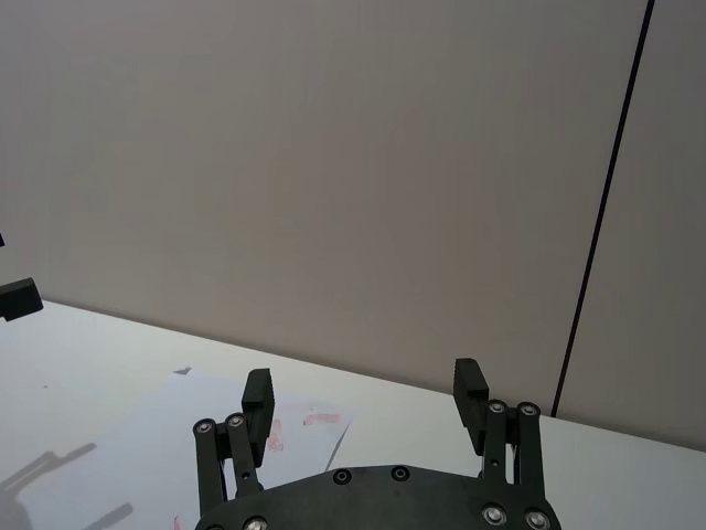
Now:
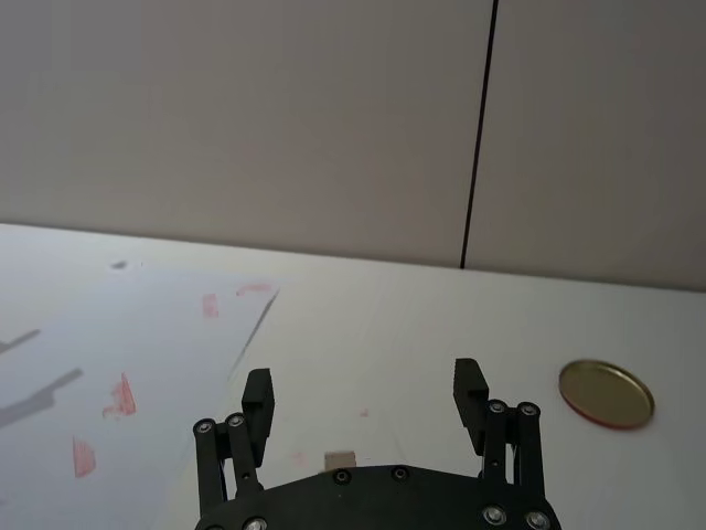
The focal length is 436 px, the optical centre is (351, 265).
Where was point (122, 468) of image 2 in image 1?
out of view
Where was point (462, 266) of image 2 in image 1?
[554, 414]
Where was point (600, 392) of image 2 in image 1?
out of view
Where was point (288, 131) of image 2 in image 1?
[375, 254]
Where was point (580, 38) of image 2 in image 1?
out of view
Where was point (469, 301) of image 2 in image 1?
[568, 464]
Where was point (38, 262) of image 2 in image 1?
[104, 358]
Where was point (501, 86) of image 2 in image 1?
[615, 232]
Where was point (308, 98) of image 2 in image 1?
[400, 225]
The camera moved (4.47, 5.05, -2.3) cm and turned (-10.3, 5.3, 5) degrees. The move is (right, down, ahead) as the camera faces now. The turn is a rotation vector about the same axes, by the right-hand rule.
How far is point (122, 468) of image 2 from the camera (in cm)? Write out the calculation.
Match in image 1: out of view, so can't triangulate
Depth by eye: about 29.1 cm
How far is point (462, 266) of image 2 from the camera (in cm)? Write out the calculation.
Match in image 1: (554, 414)
Lens distortion: small
With the camera's turn undone = (554, 414) rotated by (10.3, -5.3, -5) degrees = (508, 312)
Parallax in x = 508 - 462 = 46 px
Pixels from centre = 508 - 351 = 157 px
Depth = (focal length * move right - pixels from centre * move ahead) / parallax = (436 * 4.47 - 157 * (-2.3)) / 46 = (1948.92 - (-361.1)) / 46 = 2310.02 / 46 = 50.2 cm
